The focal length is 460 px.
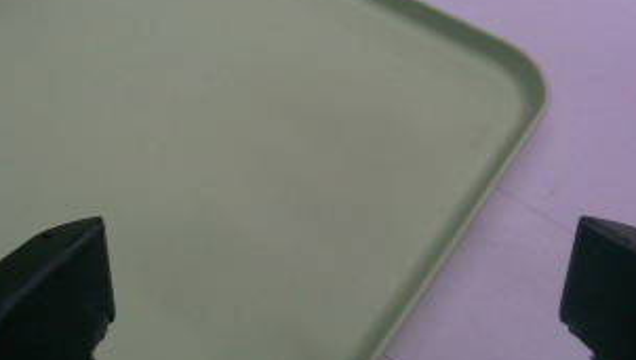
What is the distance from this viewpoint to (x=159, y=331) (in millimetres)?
172

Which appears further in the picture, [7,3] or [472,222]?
[7,3]

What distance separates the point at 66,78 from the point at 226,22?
0.302ft

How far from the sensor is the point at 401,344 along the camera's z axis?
177 mm

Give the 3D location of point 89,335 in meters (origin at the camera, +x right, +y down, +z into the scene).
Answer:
(-0.041, 0.028, 0.078)

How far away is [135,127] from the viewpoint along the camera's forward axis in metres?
0.222

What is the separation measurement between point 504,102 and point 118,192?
193mm

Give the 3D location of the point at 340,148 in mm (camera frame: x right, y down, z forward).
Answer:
(10, -15, 222)

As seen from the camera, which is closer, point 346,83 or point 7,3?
point 346,83

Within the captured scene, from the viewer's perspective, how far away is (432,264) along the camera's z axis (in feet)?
0.624

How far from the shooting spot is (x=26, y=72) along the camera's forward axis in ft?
0.773

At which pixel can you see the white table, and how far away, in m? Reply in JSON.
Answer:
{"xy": [628, 78], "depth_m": 0.254}

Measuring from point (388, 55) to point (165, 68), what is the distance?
0.393 ft

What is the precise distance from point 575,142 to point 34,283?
0.239m

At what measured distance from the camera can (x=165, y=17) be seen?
10.35 inches

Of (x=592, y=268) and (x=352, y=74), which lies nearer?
(x=592, y=268)

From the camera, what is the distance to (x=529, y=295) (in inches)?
7.51

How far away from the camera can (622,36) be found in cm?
27.0
